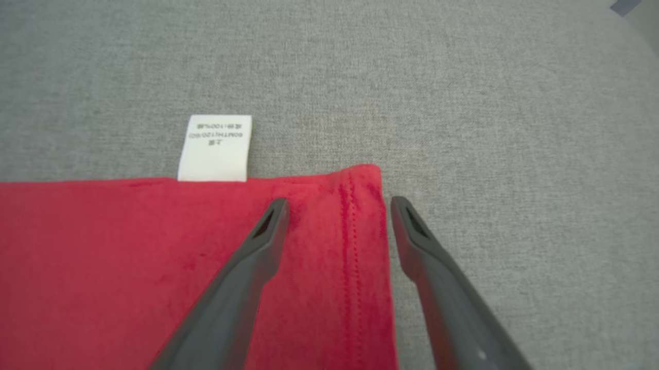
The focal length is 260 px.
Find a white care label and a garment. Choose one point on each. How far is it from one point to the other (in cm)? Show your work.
White care label: at (215, 148), depth ≈ 10.5 cm
Garment: at (103, 257), depth ≈ 9.3 cm
Gap across the image ≈ 5.7 cm
Depth gap = 10.5 − 9.3 = 1.2 cm
Straight-line distance = √(gap across the image² + depth gap²) = √(5.7² + 1.2²) = 5.8 cm
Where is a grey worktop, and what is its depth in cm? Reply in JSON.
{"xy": [515, 129], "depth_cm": 13.4}
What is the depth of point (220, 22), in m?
0.13
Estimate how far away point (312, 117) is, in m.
0.12
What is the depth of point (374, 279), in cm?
10.3
